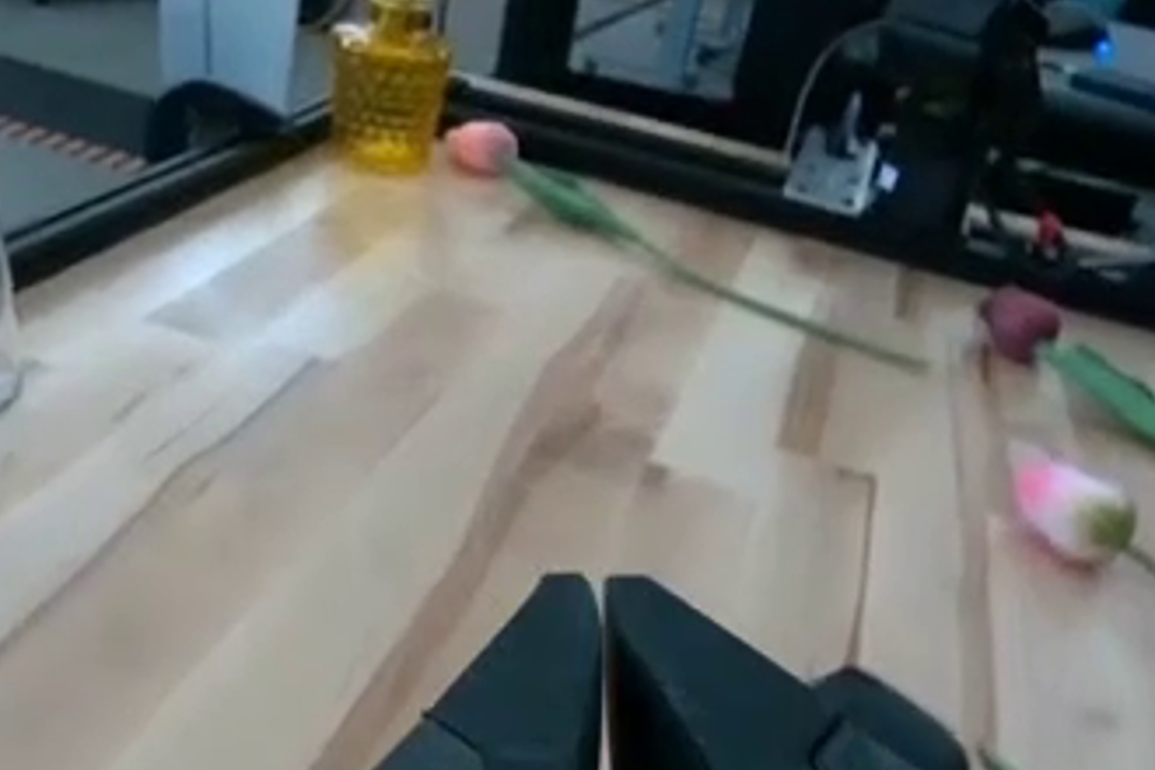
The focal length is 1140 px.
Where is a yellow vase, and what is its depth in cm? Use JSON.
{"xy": [393, 57], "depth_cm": 65.6}
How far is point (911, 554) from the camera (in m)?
0.42
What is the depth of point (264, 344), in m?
0.48
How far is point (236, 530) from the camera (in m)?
0.36
